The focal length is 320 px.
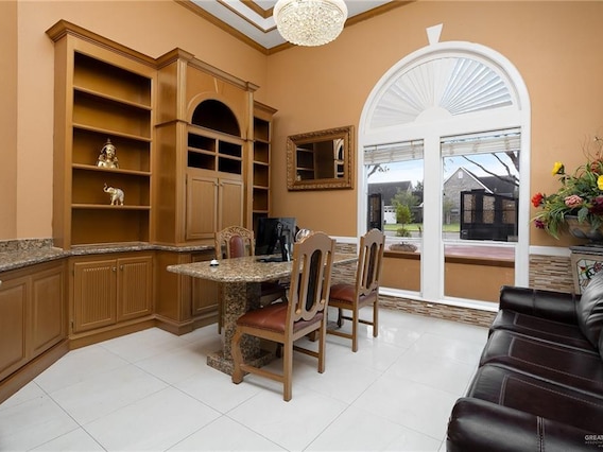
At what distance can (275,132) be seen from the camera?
17.1 feet

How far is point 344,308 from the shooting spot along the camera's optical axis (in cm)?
292

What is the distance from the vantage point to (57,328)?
2.70 m

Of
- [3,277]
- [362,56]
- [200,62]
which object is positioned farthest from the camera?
[362,56]

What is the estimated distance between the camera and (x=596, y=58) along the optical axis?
2964 millimetres

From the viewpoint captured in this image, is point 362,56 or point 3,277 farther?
point 362,56

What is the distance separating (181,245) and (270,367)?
5.15 feet

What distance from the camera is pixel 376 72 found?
4198 mm

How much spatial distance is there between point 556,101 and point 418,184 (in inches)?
60.7

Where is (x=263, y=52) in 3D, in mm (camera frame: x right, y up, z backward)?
(-612, 2835, -5247)

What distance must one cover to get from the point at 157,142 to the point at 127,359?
2192 millimetres

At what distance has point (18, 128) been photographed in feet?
9.11

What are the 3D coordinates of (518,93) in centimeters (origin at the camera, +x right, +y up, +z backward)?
(227, 138, -331)

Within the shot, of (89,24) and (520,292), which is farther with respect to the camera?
(89,24)

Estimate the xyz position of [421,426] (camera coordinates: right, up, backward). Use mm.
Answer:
(689, -1143, -1823)

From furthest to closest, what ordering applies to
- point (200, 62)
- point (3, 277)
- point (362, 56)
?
point (362, 56), point (200, 62), point (3, 277)

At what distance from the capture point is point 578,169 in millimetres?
3001

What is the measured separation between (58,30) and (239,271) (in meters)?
2.67

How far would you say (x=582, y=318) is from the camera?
6.49ft

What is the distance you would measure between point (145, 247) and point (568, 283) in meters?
4.24

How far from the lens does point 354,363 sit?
2623 mm

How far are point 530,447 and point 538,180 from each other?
10.3 ft

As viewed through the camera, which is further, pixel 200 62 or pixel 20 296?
pixel 200 62
